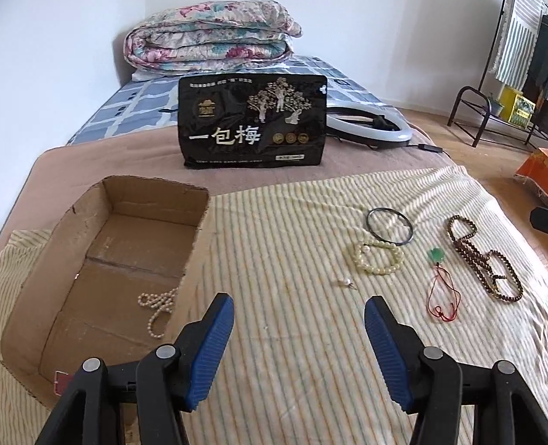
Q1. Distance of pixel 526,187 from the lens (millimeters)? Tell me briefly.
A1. The depth of pixel 526,187 is 1157 millimeters.

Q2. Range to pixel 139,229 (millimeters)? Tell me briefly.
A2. Measured from the camera, pixel 139,229 is 313 millimeters away.

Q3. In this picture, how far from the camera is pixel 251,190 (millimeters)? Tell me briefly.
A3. The depth of pixel 251,190 is 379 millimeters.

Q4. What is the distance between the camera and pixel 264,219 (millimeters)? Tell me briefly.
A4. Relative to the camera, pixel 264,219 sits at a depth of 345 millimeters.

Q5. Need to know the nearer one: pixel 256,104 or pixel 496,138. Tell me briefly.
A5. Between pixel 256,104 and pixel 496,138, the lens is nearest to pixel 256,104.

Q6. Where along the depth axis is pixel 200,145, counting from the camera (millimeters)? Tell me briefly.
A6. In camera coordinates, pixel 200,145 has a depth of 401 millimeters.

